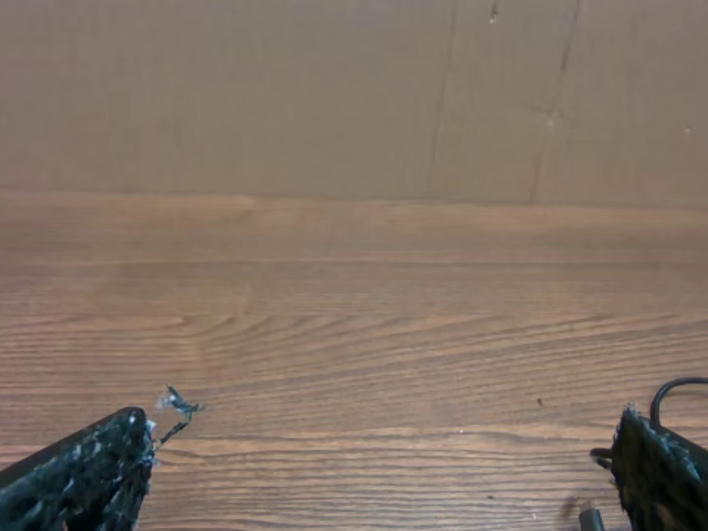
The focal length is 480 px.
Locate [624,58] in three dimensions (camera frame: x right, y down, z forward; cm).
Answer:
(32.9, -25.3, 55.7)

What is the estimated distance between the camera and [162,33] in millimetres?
526

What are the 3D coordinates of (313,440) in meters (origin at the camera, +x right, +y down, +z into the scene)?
(-0.024, 0.107, 0.297)

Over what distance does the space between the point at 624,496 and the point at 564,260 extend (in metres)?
0.457

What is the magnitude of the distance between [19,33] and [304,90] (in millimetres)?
295

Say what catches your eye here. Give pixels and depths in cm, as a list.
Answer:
- brown cardboard wall (388, 89): 56.4 cm

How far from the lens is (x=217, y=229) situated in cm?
53.1

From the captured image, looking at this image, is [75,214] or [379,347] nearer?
[379,347]

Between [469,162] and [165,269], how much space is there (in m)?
0.384

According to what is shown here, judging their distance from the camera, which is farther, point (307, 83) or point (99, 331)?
point (307, 83)

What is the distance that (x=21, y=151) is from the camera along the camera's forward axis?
58.0cm

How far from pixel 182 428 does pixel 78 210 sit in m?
0.362

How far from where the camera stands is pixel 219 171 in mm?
602

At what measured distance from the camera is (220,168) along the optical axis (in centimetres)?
60.2

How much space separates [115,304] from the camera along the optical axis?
40.8 centimetres

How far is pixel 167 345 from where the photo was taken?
0.366 meters

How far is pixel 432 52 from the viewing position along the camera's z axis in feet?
1.792

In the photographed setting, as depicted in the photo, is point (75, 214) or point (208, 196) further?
point (208, 196)
